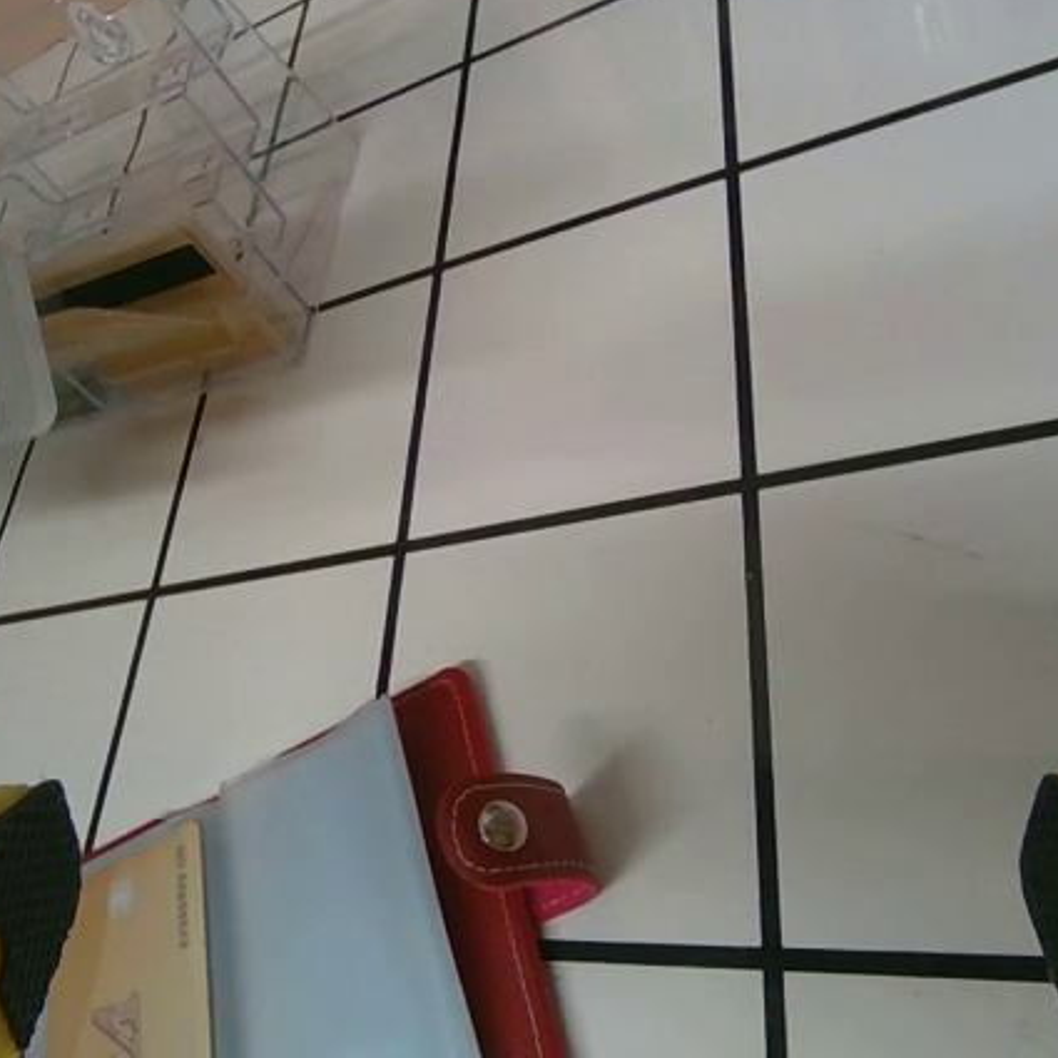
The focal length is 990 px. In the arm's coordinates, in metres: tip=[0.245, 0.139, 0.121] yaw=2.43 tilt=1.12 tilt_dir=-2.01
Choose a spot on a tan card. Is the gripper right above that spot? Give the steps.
Tan card: at (140, 959)
Going straight down, the gripper lands at: (854, 960)
Gap right in the image ≈ -0.169 m
Gap up in the image ≈ 0.010 m
Image right, in the arm's axes = (cos(yaw), sin(yaw)) = (cos(2.43), sin(2.43)) = (-0.757, 0.653)
Image up, in the arm's axes = (-sin(yaw), cos(yaw)) = (-0.653, -0.757)
Move = gap right × image right + gap up × image up = -0.169 × (-0.757, 0.653) + 0.010 × (-0.653, -0.757) = (0.121, -0.118) m
New position = tip + move = (0.245, 0.139) + (0.121, -0.118) = (0.366, 0.021) m
Distance to move = √(0.121² + (-0.118)²) = 0.169 m
Lined up (within 0.02 m)? 0.169 ≥ 0.02, so no
